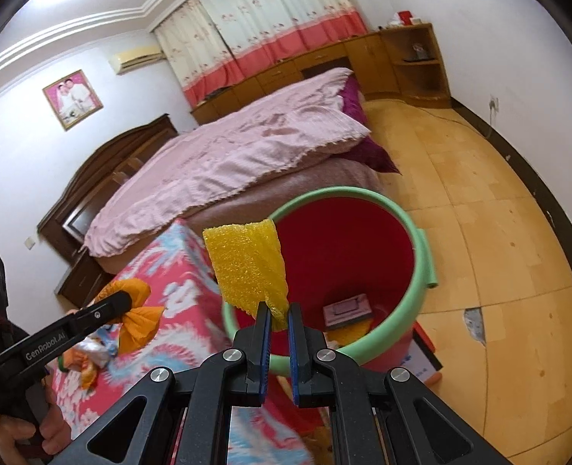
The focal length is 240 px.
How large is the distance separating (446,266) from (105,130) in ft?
9.762

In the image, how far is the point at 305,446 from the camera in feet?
0.535

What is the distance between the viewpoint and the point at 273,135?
2.422ft

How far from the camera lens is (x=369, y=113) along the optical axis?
198.6 cm

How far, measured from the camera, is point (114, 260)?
122.9 centimetres

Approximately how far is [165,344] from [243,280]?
0.609 ft

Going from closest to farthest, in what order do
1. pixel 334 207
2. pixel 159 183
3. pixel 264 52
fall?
pixel 334 207 < pixel 159 183 < pixel 264 52

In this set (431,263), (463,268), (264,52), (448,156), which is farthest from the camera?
(264,52)

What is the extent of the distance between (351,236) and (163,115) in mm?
3088

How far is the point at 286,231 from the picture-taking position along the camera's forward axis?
1.165 feet

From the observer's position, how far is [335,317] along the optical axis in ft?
1.375

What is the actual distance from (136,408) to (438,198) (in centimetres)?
117.1

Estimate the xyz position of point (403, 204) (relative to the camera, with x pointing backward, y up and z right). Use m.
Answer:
(-0.996, 0.135, 0.540)

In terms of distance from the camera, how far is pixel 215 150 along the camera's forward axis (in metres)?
1.148

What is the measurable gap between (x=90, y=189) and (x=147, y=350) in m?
2.226

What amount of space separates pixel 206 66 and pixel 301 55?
1361mm

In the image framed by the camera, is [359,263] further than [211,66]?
No

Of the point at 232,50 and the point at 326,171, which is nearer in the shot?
the point at 326,171

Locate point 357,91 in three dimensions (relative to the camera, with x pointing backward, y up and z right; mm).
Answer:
(-1549, 1105, 553)

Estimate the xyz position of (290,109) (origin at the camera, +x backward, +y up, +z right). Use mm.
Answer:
(-1021, 588, 22)

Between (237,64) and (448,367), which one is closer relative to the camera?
(448,367)

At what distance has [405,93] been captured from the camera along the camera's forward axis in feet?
6.002

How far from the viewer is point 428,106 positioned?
163.6 cm
